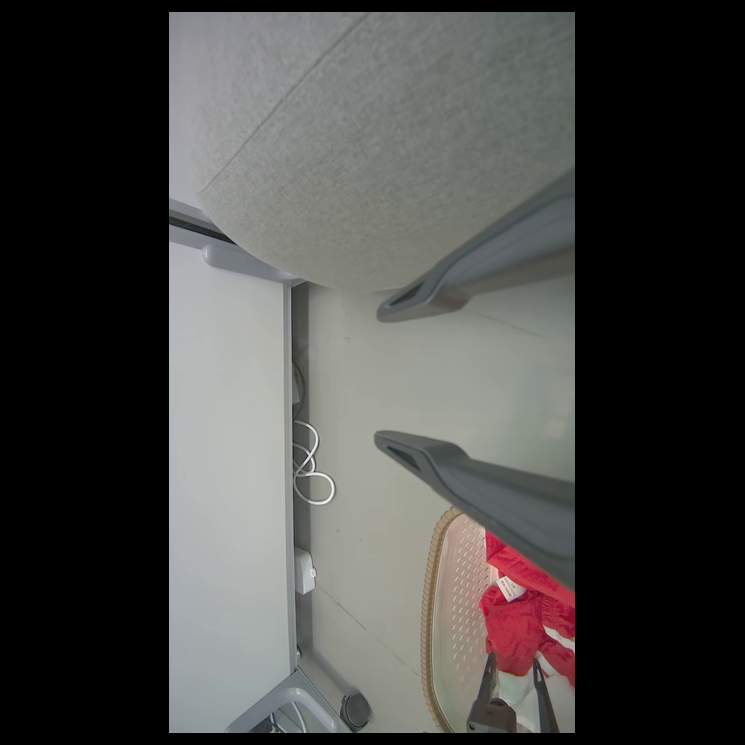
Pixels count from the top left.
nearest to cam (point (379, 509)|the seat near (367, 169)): the seat near (367, 169)
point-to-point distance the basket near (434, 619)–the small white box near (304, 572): 0.496 m
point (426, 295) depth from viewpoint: 0.078 m
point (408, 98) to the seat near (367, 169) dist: 0.042 m
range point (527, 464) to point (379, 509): 0.294 m
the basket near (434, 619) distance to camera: 0.289 m
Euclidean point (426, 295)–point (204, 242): 0.562 m
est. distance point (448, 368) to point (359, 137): 0.349 m
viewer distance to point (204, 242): 0.489 m
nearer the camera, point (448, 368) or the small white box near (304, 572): point (448, 368)
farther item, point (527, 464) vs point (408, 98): point (527, 464)
